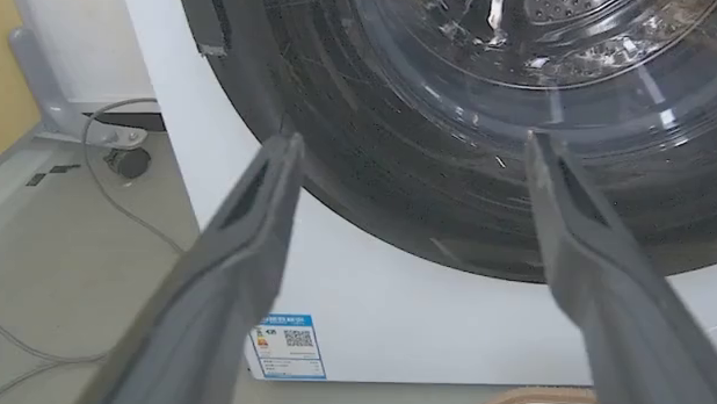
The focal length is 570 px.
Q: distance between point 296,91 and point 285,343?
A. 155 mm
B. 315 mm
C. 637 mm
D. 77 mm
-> B
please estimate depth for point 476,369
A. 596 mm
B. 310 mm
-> A
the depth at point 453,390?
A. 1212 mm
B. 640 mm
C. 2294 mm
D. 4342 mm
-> B
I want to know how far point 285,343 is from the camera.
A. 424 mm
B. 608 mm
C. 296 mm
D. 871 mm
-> B
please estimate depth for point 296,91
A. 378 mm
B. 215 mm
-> A
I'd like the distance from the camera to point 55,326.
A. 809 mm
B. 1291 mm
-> A
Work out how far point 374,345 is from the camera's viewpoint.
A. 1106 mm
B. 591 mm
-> B
